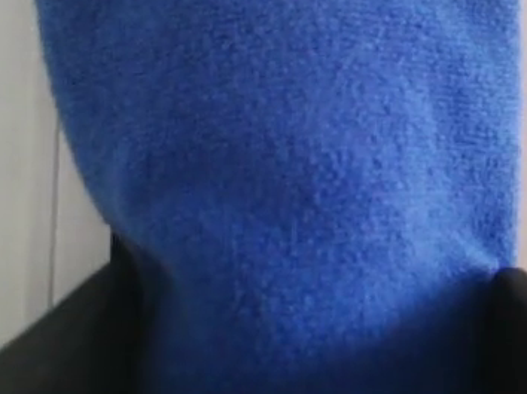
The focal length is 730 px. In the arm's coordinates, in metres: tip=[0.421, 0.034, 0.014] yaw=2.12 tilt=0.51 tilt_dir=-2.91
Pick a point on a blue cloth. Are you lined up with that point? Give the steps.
Blue cloth: pixel (282, 49)
Where the gripper would land: (319, 316)
Offset right in the picture ≈ -0.010 m
Offset up in the picture ≈ 0.040 m
Picture right, in the arm's axes = (cos(yaw), sin(yaw)) = (cos(2.12), sin(2.12)) = (-0.522, 0.853)
Picture up, in the arm's axes = (-sin(yaw), cos(yaw)) = (-0.853, -0.522)
Move = offset right · picture right + offset up · picture up = -0.010 · (-0.522, 0.853) + 0.040 · (-0.853, -0.522) = (-0.029, -0.029) m
New position = tip + move = (0.421, 0.034) + (-0.029, -0.029) = (0.392, 0.005) m
Length of the move = √((-0.029)² + (-0.029)²) = 0.041 m
Lined up (within 0.02 m)? 0.041 ≥ 0.02, so no
